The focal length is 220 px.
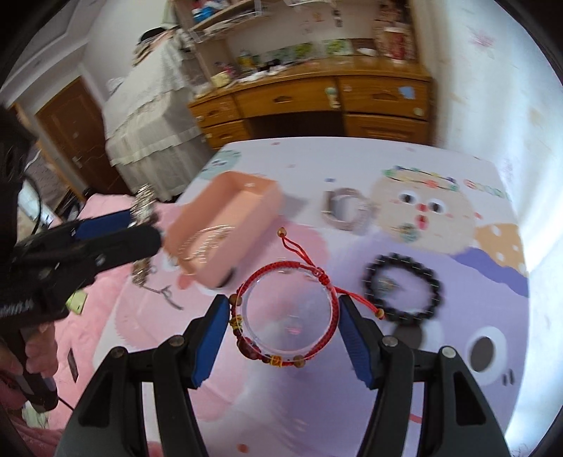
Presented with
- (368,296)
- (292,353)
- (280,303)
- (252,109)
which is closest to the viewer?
(292,353)

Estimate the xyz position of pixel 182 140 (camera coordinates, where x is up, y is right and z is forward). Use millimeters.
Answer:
(622, -611, 1119)

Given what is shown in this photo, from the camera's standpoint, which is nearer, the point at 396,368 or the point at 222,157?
the point at 396,368

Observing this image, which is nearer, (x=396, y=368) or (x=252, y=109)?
(x=396, y=368)

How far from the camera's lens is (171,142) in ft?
3.69

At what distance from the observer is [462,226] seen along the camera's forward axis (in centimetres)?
21.8

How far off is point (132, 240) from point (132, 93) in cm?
181.9

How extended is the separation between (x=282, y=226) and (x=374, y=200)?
0.458 feet

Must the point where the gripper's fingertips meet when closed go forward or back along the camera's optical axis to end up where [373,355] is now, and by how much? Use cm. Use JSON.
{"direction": "back", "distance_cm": 6.1}

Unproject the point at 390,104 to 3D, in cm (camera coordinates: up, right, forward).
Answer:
(49.4, 38.8, 58.3)

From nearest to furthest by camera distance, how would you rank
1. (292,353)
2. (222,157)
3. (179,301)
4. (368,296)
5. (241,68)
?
(292,353)
(368,296)
(179,301)
(222,157)
(241,68)

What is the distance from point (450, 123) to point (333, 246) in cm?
41.9

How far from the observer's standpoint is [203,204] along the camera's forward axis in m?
0.35

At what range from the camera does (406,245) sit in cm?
23.5

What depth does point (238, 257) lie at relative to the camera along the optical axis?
0.972ft

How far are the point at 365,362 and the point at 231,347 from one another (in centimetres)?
19.9

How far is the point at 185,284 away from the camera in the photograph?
11.94 inches

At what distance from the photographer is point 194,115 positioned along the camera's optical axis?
1000 mm

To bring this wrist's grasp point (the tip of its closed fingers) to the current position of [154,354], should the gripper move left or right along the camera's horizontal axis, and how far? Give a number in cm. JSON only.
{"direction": "left", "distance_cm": 5.1}

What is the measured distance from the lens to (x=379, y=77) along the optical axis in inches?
20.30

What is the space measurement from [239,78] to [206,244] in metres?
1.03

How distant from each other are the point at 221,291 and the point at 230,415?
0.16 m

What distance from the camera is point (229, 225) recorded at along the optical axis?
34.1 centimetres

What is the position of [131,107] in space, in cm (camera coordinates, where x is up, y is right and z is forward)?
(103.8, -115.7, 110.5)

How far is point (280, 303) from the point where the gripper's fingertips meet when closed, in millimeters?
118

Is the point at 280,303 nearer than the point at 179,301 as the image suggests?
Yes

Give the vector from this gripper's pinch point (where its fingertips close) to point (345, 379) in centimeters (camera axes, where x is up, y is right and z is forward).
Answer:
(-10.0, 6.1, 4.5)
